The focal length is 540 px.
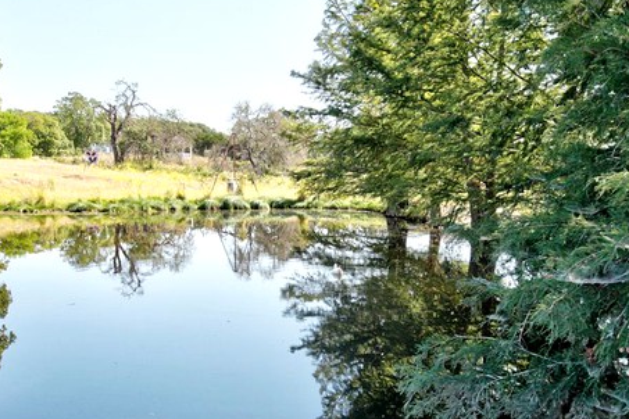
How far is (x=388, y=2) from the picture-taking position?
1190 centimetres

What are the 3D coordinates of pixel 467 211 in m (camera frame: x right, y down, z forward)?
(2.56, 0.05, 8.78)

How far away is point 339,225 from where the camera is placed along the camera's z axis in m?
28.4

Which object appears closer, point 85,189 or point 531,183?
point 531,183

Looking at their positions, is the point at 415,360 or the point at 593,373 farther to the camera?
the point at 415,360

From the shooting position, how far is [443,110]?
25.4 feet

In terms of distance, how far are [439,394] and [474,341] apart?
0.72m

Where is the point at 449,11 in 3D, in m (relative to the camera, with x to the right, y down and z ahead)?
(2.06, -2.96, 8.26)

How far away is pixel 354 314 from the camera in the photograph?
1102 cm

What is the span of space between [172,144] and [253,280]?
43.9m

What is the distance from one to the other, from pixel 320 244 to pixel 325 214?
14191 mm

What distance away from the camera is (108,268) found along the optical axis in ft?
50.7

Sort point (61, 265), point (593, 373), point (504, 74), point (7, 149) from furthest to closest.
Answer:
point (7, 149), point (61, 265), point (504, 74), point (593, 373)

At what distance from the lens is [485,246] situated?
7049 millimetres

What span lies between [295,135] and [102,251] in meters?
7.39

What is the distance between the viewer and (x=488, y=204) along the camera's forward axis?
736 centimetres

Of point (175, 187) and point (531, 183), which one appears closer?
point (531, 183)

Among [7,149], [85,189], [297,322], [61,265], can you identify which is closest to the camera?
[297,322]

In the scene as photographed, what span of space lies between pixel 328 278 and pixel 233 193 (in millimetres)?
24197

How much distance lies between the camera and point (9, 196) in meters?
28.2

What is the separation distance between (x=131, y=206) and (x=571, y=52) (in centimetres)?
2972

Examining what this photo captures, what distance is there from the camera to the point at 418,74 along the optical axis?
29.1ft

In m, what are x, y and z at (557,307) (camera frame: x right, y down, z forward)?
(1.67, 0.67, 3.51)
